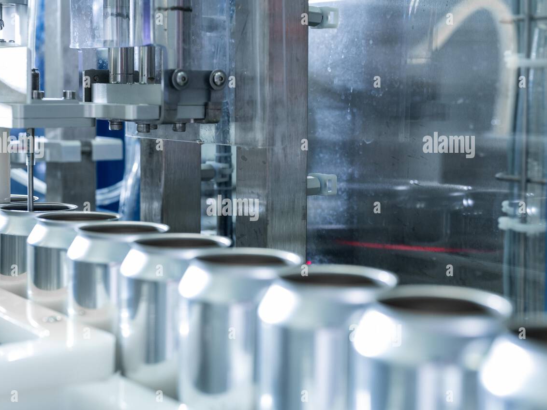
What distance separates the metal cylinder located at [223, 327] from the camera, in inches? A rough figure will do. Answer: About 22in.
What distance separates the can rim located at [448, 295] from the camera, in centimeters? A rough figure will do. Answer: Roughly 55cm from the viewpoint.
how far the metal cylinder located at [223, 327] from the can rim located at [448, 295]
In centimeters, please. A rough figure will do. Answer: Straight line: 10cm.
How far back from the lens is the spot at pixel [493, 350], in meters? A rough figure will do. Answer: About 0.50m from the camera.
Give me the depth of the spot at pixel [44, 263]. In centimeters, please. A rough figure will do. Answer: It's about 69cm away.
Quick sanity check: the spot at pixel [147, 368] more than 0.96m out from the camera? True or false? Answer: false
